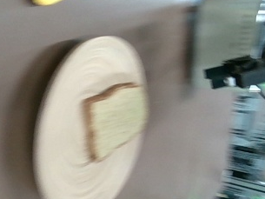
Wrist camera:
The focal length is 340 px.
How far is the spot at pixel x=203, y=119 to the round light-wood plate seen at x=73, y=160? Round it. 77 cm
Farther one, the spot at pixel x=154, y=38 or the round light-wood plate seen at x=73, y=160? the spot at pixel x=154, y=38
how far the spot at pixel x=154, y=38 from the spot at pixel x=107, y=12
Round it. 20 cm
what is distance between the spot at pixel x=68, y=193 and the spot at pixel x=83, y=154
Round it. 7 cm
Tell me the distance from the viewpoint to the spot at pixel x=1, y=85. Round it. 41 cm
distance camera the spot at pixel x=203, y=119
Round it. 122 cm
